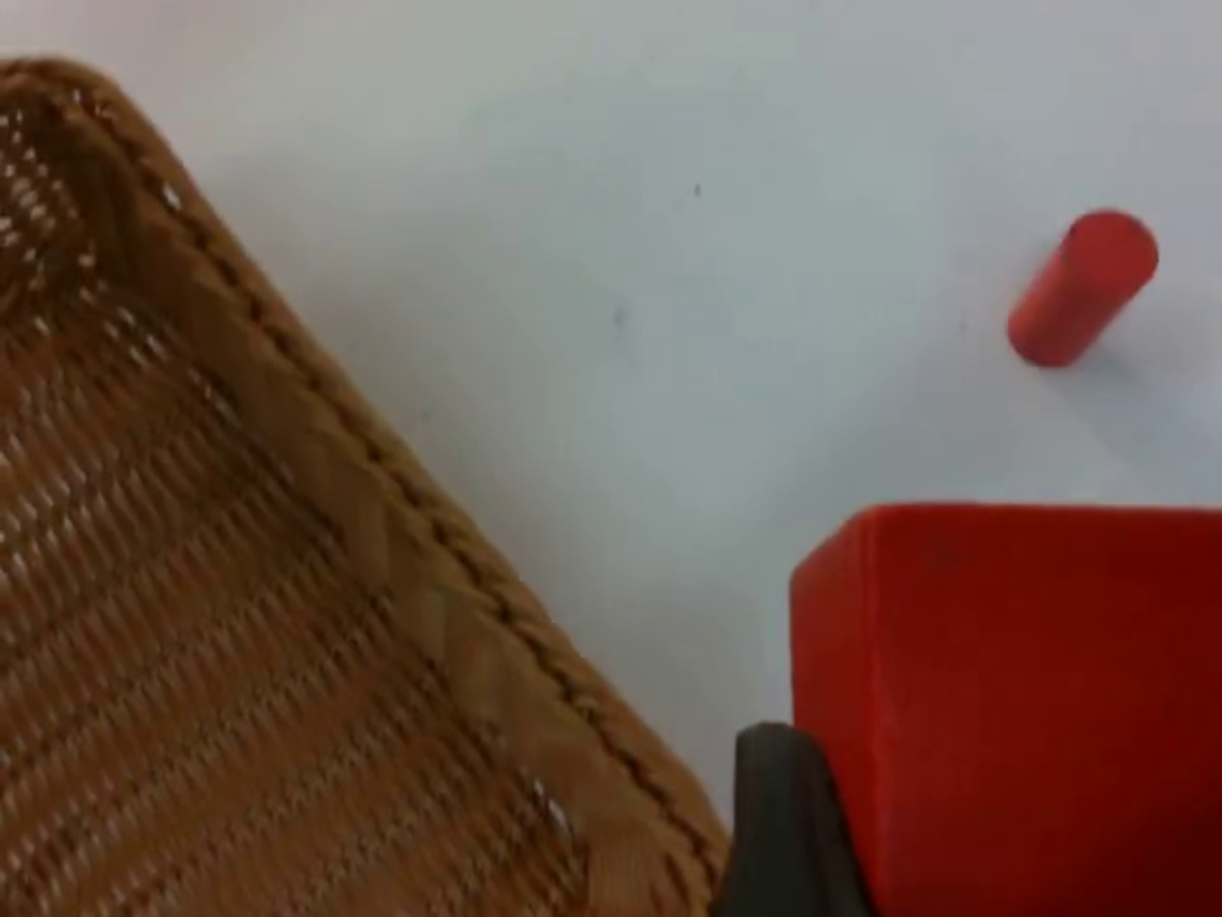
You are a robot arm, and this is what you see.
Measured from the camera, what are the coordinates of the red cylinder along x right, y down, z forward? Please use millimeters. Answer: (152, -71, 360)
